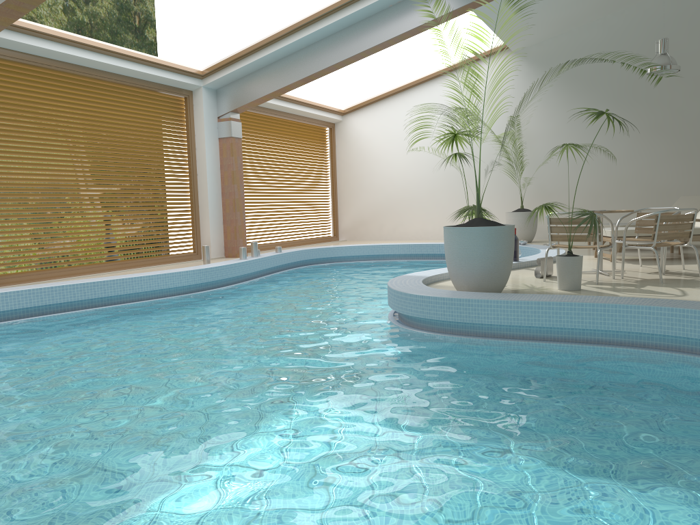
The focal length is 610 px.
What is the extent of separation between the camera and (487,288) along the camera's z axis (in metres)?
5.52

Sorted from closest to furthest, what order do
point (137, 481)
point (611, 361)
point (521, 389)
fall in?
1. point (137, 481)
2. point (521, 389)
3. point (611, 361)

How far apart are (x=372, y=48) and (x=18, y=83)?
5.11 metres

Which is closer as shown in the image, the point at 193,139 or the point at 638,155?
the point at 193,139

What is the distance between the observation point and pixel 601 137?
12.7 metres

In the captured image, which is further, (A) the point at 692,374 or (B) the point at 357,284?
(B) the point at 357,284

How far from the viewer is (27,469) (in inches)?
106

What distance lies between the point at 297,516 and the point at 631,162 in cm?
1232

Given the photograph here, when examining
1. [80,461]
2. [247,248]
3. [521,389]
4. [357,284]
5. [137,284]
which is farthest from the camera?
[247,248]

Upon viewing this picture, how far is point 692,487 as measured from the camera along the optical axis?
2323 millimetres

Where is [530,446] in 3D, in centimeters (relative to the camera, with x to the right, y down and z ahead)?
(82, 84, 277)

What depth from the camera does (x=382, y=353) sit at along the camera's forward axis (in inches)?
182

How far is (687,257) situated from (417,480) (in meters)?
7.59

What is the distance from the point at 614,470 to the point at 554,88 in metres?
12.0

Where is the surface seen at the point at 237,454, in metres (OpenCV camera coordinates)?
(-0.52, 0.88, 2.79)

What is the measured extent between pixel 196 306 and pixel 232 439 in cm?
443

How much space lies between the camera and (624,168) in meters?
12.6

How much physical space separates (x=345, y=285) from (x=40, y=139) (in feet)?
15.4

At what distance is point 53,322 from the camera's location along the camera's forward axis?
252 inches

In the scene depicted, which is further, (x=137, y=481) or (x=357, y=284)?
(x=357, y=284)

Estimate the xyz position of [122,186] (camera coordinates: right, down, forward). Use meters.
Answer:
(-3.64, -1.21, 9.71)

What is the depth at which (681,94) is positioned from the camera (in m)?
12.0

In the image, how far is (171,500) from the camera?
236 centimetres
